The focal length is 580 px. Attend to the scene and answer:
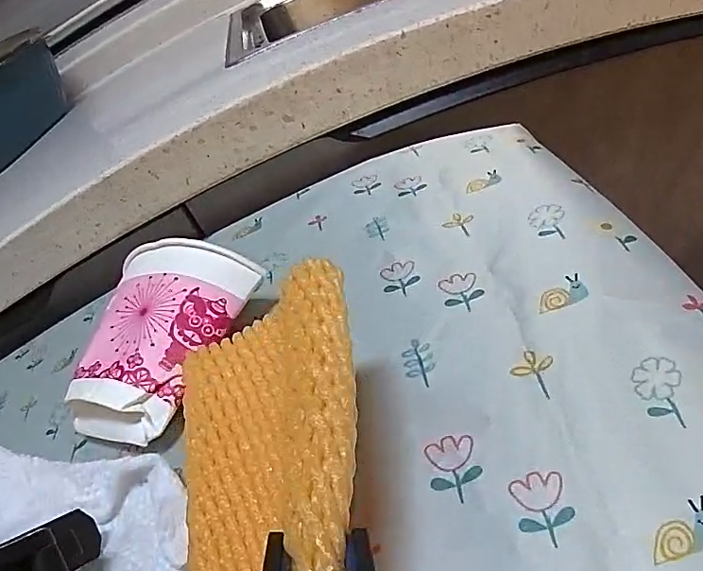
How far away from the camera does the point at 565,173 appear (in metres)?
0.265

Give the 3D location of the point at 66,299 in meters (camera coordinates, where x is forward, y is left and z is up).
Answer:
(0.367, 0.192, -0.003)

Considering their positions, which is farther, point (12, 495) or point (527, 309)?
point (12, 495)

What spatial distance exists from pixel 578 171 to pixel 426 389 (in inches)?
10.74

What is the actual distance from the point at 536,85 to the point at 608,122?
6.7cm

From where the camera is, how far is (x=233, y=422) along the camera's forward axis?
15.7cm

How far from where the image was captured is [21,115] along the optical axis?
2.023ft

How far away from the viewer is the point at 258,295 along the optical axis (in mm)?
277

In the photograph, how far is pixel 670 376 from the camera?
15.7 cm

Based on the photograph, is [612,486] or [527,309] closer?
[612,486]

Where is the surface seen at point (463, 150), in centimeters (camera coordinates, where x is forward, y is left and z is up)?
(31.8, -6.2, 7.6)

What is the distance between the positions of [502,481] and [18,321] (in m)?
0.350

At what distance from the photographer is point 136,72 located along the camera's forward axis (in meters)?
0.678

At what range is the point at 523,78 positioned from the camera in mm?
339

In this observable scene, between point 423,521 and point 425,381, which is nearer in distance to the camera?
point 423,521

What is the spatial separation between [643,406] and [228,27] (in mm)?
638

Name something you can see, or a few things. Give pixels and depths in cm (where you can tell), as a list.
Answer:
- orange foam net [272,425]
- bench [646,454]: 14.2 cm

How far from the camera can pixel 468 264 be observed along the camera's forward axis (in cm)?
23.6
